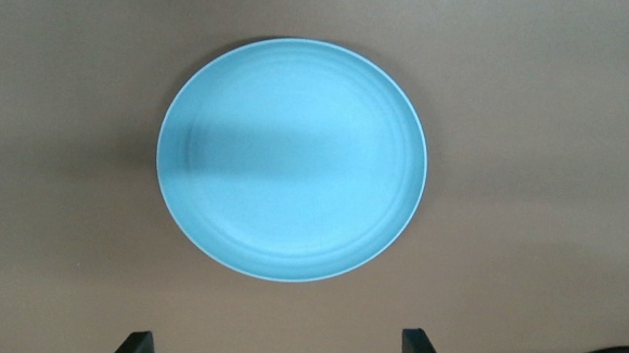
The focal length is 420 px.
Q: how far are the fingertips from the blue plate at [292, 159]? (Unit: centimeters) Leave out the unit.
18.0
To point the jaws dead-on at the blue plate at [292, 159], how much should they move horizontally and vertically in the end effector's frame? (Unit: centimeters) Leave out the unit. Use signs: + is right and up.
0.1, 5.8
